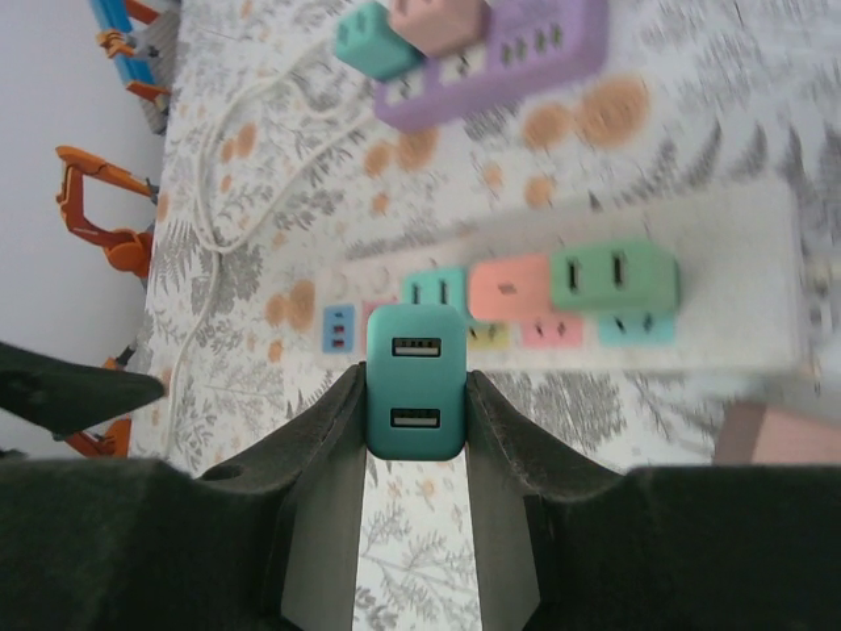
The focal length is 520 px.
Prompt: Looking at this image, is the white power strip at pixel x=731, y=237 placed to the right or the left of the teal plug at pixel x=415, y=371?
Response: Right

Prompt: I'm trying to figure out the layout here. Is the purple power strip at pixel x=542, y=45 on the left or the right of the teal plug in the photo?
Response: Right

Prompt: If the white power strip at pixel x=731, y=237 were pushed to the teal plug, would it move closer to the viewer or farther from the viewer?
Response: Closer

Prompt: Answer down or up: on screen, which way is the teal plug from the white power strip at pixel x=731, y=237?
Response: Down

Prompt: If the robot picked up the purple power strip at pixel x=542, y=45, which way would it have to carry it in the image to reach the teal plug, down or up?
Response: Down

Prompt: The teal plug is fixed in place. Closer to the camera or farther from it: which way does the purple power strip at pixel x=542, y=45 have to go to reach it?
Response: Closer

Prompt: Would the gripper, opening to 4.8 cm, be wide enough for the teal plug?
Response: Yes

